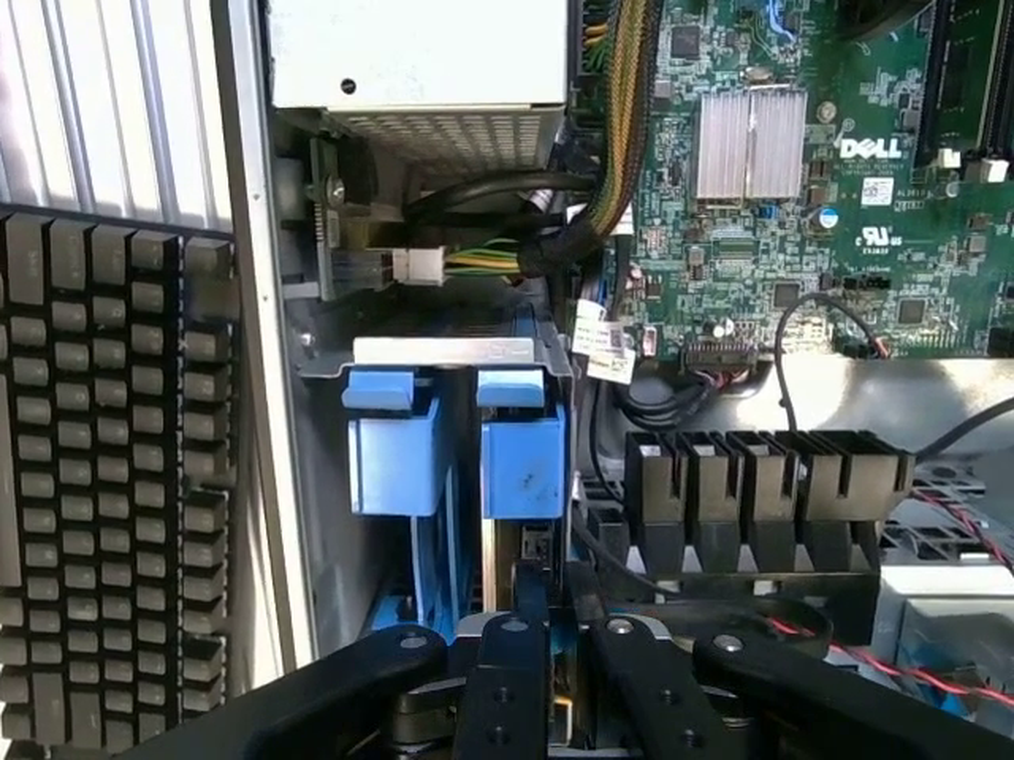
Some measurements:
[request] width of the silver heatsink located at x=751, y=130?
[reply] 4.4 cm
